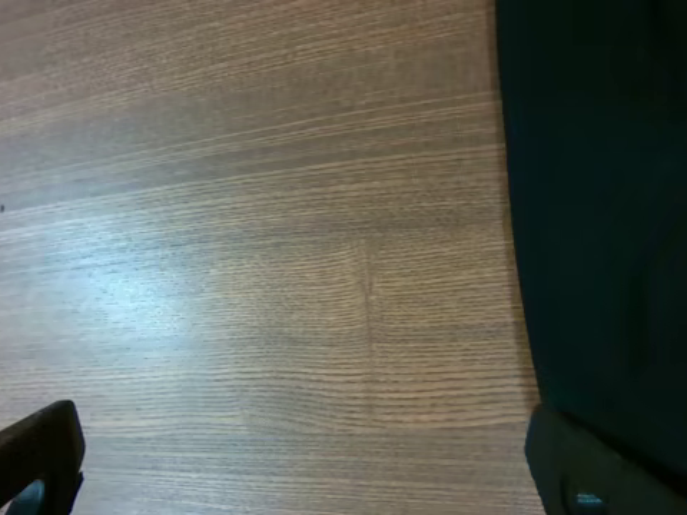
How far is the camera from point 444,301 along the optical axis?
0.243 metres

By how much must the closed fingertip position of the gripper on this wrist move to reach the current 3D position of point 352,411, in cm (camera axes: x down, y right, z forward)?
(4.8, 1.1, 15.5)

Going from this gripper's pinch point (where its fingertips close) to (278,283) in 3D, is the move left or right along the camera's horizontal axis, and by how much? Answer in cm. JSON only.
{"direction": "left", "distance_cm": 3.1}

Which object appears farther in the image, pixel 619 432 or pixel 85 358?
pixel 85 358

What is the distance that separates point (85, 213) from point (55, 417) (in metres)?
0.242

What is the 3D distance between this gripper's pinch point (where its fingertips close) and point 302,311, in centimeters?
16.4

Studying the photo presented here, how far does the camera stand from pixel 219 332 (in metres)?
0.266

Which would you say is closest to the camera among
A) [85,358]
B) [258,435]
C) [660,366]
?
[660,366]

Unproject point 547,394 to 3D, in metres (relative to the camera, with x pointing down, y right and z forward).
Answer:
(0.065, 0.097, 0.227)

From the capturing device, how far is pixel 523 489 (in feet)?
0.762

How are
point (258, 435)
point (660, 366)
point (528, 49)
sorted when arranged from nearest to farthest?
point (660, 366)
point (528, 49)
point (258, 435)

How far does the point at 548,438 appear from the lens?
0.297 ft

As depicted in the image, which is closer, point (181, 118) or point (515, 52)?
point (515, 52)

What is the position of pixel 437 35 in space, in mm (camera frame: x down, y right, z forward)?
(-119, 50, 250)

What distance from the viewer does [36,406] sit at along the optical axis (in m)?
0.289

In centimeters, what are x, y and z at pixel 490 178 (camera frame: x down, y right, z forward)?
(-4.1, 7.5, 24.2)

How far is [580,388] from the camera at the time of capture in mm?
221

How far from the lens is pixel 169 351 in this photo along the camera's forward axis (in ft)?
0.893

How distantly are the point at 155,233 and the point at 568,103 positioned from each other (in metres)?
0.236

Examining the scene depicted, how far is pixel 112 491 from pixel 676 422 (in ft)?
0.991

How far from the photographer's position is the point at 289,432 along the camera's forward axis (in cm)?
25.6

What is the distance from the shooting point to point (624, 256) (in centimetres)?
21.8

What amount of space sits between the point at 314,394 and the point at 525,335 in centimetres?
11.4

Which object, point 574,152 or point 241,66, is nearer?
point 574,152

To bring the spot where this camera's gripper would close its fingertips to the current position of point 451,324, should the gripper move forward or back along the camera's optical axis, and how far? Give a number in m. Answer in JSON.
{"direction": "forward", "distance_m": 0.148}

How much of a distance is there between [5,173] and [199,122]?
0.150 meters

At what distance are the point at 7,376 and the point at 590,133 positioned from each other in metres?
0.373
